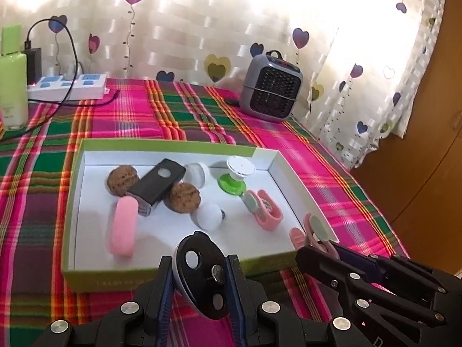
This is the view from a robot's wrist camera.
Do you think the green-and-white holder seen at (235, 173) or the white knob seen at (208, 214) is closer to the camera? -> Should be the white knob.
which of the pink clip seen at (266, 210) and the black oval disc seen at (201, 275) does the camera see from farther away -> The pink clip is deeper.
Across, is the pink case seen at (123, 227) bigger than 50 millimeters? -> no
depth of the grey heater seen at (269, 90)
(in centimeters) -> Its depth is about 40.2 centimeters.
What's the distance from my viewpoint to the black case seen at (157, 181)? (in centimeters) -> Estimated at 21.3 centimeters.
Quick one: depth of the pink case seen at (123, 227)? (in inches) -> 6.7 inches, roughly.
